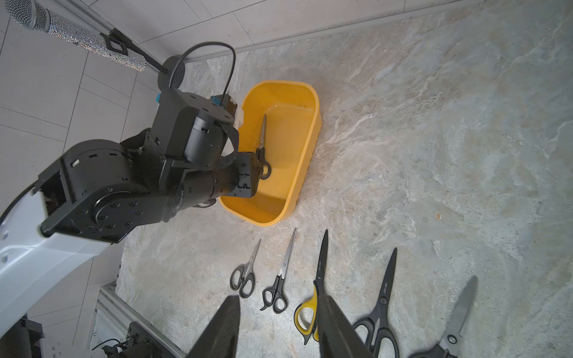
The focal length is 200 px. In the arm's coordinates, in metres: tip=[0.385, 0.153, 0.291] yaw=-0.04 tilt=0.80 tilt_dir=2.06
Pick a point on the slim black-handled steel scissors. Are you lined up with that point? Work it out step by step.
Slim black-handled steel scissors: at (379, 313)
Where the gripper would land if lowered vertically: (355, 254)
Error right in the picture ≈ 0.030 m
Error up in the picture ≈ -0.080 m
Picture right, in the arm's axes = (cos(yaw), sin(yaw)) = (cos(-0.04), sin(-0.04)) = (0.999, -0.040)
Picture up, in the arm's axes = (-sin(yaw), cos(yaw)) = (0.040, 0.999)
Move = error right × picture right + error up × picture up = 0.030 × (0.999, -0.040) + (-0.080) × (0.040, 0.999) = (0.027, -0.081) m
Target = tip + move = (0.385, 0.153) + (0.027, -0.081) = (0.412, 0.072) m
Distance to move = √(0.027² + (-0.081)²) = 0.085 m
Lined up (within 0.02 m)? 0.085 ≥ 0.02, so no
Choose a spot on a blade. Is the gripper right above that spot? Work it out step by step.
Blade: at (289, 249)
Where the gripper would land if lowered vertically: (355, 254)
Error right in the picture ≈ -0.121 m
Error up in the picture ≈ 0.004 m
Picture right, in the arm's axes = (cos(yaw), sin(yaw)) = (cos(-0.04), sin(-0.04)) = (0.999, -0.040)
Picture up, in the arm's axes = (-sin(yaw), cos(yaw)) = (0.040, 0.999)
Move = error right × picture right + error up × picture up = -0.121 × (0.999, -0.040) + 0.004 × (0.040, 0.999) = (-0.121, 0.009) m
Target = tip + move = (0.385, 0.153) + (-0.121, 0.009) = (0.264, 0.162) m
Distance to move = √((-0.121)² + 0.009²) = 0.121 m
Lined up (within 0.02 m)? 0.121 ≥ 0.02, so no
